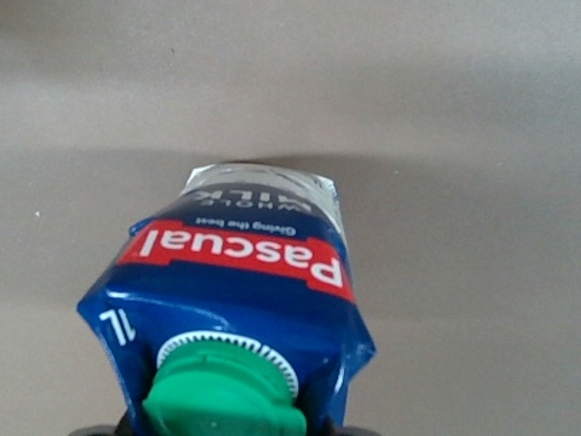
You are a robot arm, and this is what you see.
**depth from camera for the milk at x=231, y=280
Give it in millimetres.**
approx. 123 mm

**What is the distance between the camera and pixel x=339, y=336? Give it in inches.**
approx. 4.6 in

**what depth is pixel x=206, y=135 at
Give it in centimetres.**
approx. 31.0 cm

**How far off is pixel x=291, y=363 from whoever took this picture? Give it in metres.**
approx. 0.117 m

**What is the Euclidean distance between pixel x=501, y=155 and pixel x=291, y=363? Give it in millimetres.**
approx. 243 mm

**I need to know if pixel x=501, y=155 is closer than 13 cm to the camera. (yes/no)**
no

